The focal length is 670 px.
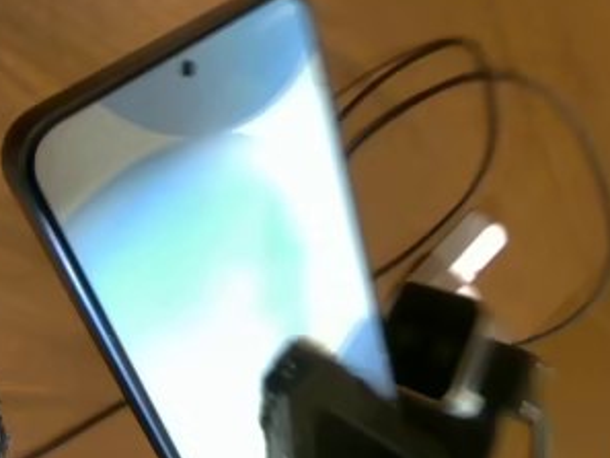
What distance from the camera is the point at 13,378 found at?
402 millimetres

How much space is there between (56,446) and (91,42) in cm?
29.7

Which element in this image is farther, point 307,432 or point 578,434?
point 578,434

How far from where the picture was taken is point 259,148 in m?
0.145

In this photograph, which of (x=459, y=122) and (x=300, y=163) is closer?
(x=300, y=163)

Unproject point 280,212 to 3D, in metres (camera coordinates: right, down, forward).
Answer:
(-0.006, -0.004, 0.155)

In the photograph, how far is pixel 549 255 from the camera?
765 millimetres

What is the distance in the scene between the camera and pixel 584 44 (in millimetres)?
519

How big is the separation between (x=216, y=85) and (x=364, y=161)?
0.332 metres

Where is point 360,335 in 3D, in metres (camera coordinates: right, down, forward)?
(0.016, 0.030, 0.194)

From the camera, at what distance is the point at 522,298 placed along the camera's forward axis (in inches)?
31.62

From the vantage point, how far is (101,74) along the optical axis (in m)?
0.120

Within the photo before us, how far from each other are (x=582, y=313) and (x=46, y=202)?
0.906 metres

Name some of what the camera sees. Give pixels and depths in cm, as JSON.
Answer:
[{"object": "lit screen", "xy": [218, 239], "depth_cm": 14.4}]

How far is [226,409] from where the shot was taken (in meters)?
0.162

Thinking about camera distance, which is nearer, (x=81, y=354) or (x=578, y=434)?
(x=81, y=354)

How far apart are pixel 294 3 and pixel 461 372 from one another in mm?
157

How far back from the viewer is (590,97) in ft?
1.918
